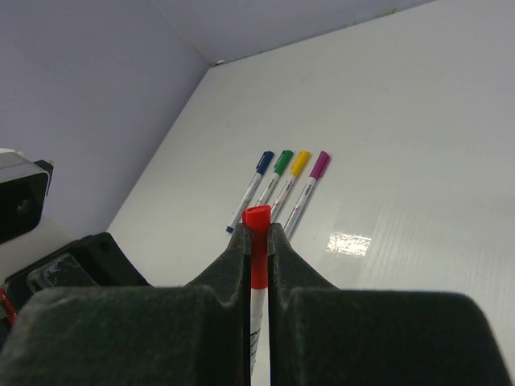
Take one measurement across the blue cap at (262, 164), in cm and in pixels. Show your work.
True size ≈ 3.8 cm
Endpoints: (258, 172), (270, 151)
Size in the image = √((270 − 258)² + (172 − 151)²) = 24 px
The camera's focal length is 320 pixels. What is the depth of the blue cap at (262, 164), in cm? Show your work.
Depth = focal length × true size / size in the image = 320 × 3.8 / 24 = 50.7 cm
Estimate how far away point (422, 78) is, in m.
0.400
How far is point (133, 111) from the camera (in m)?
0.751
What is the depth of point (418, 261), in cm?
28.9
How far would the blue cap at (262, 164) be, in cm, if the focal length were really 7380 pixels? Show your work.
Depth = focal length × true size / size in the image = 7380 × 3.8 / 24 = 1168.5 cm
